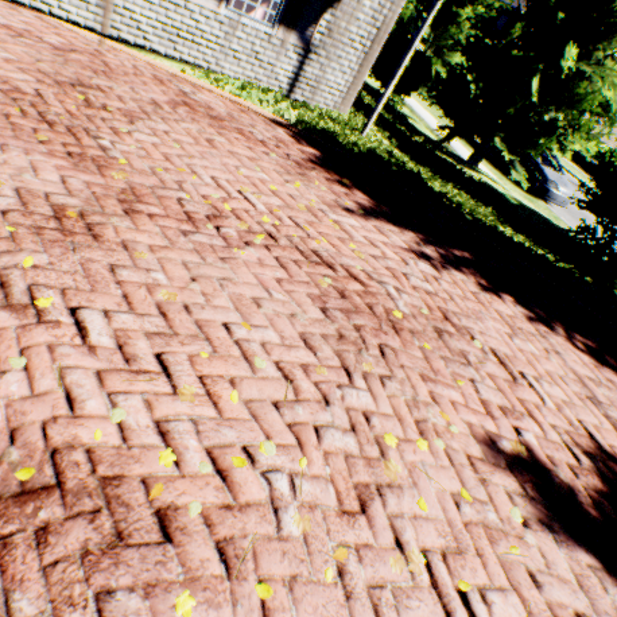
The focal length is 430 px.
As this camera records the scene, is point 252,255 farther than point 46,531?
Yes

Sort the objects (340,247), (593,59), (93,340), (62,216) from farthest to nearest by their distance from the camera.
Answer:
(593,59)
(340,247)
(62,216)
(93,340)

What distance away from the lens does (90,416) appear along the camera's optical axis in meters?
2.38

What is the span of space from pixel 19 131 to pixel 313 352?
355 centimetres

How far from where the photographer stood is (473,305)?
5.14 metres

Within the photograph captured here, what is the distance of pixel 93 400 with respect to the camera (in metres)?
2.44

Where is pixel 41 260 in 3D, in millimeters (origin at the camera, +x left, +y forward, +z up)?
(1908, 2952, 348)

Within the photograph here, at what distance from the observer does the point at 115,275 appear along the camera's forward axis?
3.14 meters

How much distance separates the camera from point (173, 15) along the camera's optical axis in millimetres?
6545

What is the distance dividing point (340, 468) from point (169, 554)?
1126 mm

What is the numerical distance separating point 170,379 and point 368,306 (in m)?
2.08

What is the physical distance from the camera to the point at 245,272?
3781 millimetres

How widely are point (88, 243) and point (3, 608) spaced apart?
2.31 metres

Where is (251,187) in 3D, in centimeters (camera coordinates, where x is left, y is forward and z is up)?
(68, 489, 143)

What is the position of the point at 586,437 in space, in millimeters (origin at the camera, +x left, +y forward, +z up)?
(-2586, 4337, -1169)

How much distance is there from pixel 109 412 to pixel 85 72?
5.12 metres

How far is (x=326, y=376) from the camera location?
130 inches

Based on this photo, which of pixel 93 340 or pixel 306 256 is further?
pixel 306 256

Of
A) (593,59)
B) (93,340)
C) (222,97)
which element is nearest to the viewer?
(93,340)

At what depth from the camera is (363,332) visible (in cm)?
386

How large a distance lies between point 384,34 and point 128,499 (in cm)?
861

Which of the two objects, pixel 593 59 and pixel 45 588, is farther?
pixel 593 59

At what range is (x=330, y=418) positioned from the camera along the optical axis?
3.07 metres
